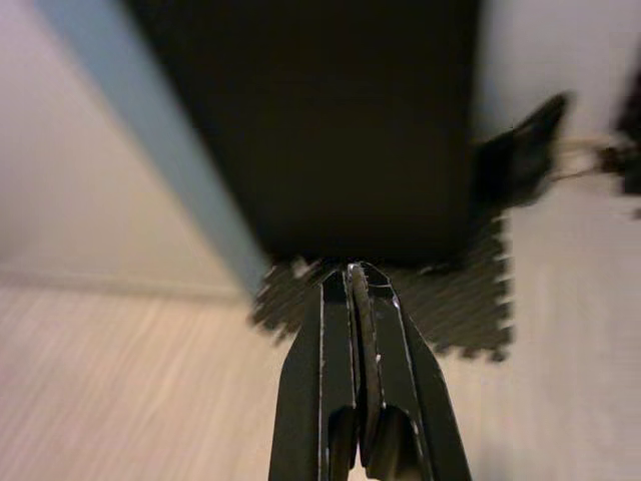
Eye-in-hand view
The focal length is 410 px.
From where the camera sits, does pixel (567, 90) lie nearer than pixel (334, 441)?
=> no
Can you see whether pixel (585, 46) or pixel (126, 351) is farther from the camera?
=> pixel (126, 351)
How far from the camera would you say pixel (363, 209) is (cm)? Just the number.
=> 82.0
